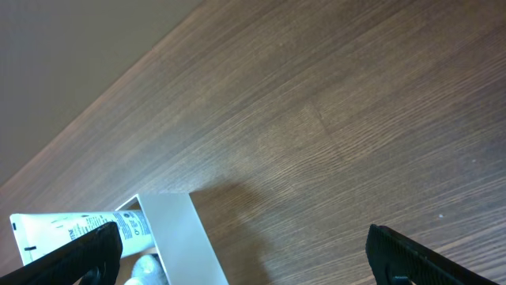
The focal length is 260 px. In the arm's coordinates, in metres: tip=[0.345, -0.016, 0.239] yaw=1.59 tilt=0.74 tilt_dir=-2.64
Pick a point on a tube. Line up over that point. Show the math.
Tube: at (44, 230)
Where the gripper would land: (330, 208)
Gap right in the picture ≈ -0.240 m
Gap up in the picture ≈ -0.018 m
Picture right, in the arm's axes = (cos(yaw), sin(yaw)) = (cos(1.59), sin(1.59)) = (-0.019, 1.000)
Picture up, in the arm's axes = (-sin(yaw), cos(yaw)) = (-1.000, -0.019)
Move = gap right × picture right + gap up × picture up = -0.240 × (-0.019, 1.000) + (-0.018) × (-1.000, -0.019) = (0.023, -0.240) m
Target = tip + move = (0.345, -0.016) + (0.023, -0.240) = (0.368, -0.256) m
Length of the move = √(0.023² + (-0.240)²) = 0.241 m
Already lined up (within 0.02 m)? 0.241 ≥ 0.02, so no
